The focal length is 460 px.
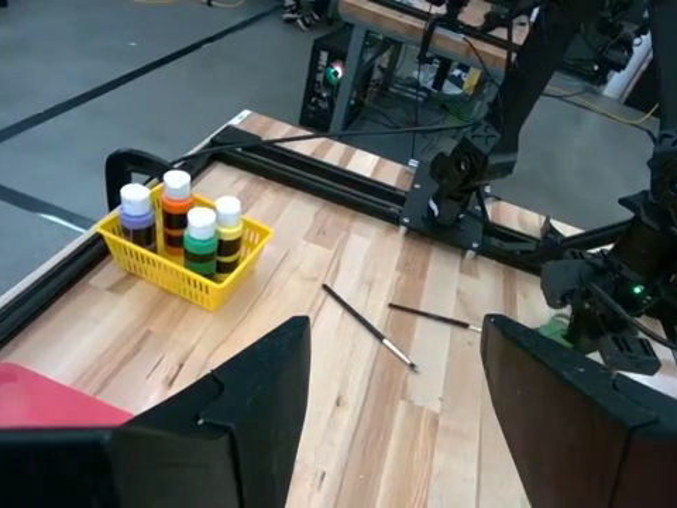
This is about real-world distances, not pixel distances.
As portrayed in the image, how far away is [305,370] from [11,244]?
189.2 cm

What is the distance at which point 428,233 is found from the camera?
0.671m

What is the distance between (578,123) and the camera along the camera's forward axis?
382.2cm

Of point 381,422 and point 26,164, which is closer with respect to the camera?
point 381,422

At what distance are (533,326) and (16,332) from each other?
1.903 feet

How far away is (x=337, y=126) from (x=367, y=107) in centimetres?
64.5

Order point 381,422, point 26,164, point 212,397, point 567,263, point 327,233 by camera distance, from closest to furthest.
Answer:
1. point 212,397
2. point 381,422
3. point 567,263
4. point 327,233
5. point 26,164

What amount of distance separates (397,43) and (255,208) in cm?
259.0

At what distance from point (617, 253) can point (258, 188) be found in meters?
0.482

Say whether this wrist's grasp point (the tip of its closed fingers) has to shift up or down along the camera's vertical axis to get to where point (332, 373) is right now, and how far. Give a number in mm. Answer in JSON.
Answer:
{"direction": "down", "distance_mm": 104}

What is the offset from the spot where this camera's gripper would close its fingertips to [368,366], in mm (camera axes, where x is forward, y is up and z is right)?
(383, -101, 17)

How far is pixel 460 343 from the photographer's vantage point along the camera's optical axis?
54.3cm

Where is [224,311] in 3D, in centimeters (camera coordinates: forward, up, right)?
(50.8, -6.3, -12.4)

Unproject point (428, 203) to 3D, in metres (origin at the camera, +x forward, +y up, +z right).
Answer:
(0.713, 0.079, 0.141)

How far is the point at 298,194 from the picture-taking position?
2.318ft

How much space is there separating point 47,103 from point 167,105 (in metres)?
0.564

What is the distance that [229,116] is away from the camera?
2.637 m

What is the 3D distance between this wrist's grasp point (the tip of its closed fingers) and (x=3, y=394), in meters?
0.370

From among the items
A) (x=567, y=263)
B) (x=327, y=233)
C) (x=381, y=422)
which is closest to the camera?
(x=381, y=422)

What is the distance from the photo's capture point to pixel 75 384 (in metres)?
0.412

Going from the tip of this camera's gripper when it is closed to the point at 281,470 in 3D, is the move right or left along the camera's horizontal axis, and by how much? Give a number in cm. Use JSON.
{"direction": "left", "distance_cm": 2.6}

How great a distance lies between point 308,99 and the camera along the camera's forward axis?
2.567 meters

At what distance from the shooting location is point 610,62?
60.07 inches

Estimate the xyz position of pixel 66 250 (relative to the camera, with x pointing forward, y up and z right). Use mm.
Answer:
(510, 4, -295)

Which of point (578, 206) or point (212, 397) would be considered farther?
point (578, 206)

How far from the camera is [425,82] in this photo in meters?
3.010

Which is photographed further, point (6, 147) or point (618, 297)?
point (6, 147)
